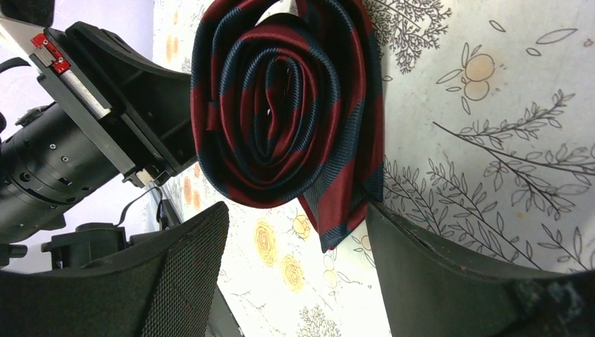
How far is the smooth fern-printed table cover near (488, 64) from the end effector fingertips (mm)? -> Roughly 98 millimetres
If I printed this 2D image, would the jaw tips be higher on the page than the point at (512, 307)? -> Yes
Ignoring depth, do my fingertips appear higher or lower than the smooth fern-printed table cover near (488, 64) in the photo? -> Lower
